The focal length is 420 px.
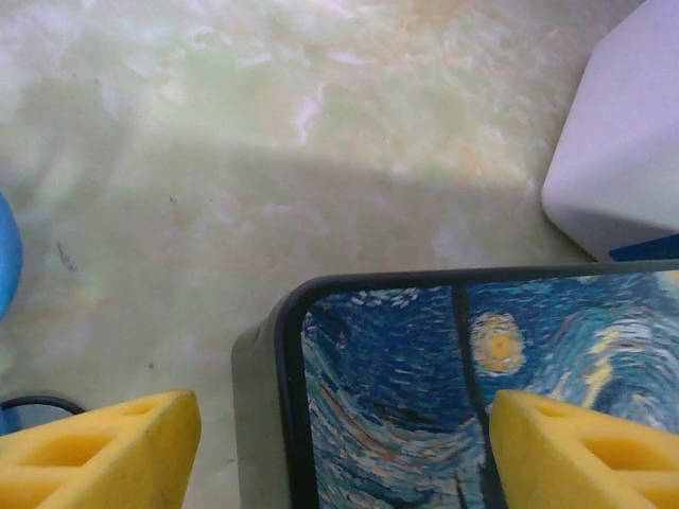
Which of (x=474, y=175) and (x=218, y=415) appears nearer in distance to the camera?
(x=218, y=415)

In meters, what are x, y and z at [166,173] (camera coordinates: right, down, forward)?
(-0.073, -0.034, 0.175)

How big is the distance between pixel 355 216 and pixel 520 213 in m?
0.110

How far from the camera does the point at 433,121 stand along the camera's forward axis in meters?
0.243

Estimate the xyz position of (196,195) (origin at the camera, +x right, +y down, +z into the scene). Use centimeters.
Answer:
(-6.1, -2.5, 17.8)

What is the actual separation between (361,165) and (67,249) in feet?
0.444

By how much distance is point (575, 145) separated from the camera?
0.246 m

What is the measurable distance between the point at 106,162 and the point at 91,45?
5.6 centimetres

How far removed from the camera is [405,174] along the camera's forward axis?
0.225 m

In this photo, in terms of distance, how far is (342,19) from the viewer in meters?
0.238

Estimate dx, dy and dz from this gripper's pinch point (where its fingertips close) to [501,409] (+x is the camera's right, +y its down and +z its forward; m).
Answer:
(0.034, 0.004, -0.006)

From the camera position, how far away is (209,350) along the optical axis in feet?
0.535

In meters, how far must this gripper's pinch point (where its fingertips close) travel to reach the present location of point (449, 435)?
0.031

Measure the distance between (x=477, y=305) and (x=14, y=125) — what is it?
0.180 meters

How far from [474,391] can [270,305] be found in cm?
9.6

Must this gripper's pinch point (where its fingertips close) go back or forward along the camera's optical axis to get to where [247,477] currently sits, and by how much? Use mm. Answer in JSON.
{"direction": "forward", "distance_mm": 58}

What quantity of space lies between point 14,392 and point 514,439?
0.500 ft

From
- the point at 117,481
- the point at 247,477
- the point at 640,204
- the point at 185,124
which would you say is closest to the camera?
the point at 117,481

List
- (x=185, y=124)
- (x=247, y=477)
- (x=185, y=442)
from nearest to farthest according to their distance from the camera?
1. (x=185, y=442)
2. (x=247, y=477)
3. (x=185, y=124)

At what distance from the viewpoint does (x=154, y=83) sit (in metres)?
0.184

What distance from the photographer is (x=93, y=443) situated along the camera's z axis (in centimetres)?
7.0

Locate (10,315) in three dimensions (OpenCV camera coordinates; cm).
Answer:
(-11.3, 2.1, 14.1)

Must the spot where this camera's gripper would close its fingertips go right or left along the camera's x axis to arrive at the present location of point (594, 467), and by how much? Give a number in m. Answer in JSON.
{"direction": "right", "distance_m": 0.037}

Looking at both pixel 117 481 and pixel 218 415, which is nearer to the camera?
pixel 117 481

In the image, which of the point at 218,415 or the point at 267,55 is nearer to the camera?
the point at 218,415

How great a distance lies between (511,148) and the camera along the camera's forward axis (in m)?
0.263

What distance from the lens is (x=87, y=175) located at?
0.535 feet
